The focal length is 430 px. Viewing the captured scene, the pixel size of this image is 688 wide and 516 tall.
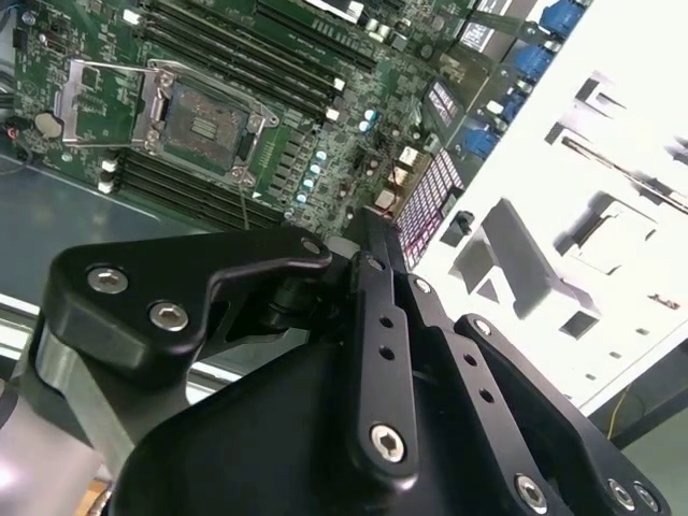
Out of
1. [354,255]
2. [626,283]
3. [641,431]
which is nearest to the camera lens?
[354,255]

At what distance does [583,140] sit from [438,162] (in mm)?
128

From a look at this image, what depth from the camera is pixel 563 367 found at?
1.594 feet

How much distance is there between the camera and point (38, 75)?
319mm

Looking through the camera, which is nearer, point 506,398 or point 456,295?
point 506,398

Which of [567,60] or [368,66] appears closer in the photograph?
[567,60]

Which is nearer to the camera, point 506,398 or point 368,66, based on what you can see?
point 506,398

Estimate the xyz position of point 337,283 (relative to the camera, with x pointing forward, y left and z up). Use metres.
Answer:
(0.117, 0.001, -0.008)

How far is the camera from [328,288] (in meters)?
0.115

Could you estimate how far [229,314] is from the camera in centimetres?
9.9

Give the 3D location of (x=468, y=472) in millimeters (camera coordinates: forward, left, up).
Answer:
(72, -22, -37)

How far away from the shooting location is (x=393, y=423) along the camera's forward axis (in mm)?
68

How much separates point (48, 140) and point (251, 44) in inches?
7.42

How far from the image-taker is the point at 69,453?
39.5cm

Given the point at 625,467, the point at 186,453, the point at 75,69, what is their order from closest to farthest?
the point at 186,453 < the point at 625,467 < the point at 75,69

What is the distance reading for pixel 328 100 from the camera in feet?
1.031

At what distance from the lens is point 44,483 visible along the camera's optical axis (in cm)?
37.6

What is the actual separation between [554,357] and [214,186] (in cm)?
40.6

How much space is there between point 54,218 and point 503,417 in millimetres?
347

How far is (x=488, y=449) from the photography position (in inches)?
2.78

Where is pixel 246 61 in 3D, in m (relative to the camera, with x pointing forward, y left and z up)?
(0.307, 0.069, 0.140)

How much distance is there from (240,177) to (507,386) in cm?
29.5

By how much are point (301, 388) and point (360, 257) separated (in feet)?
0.172
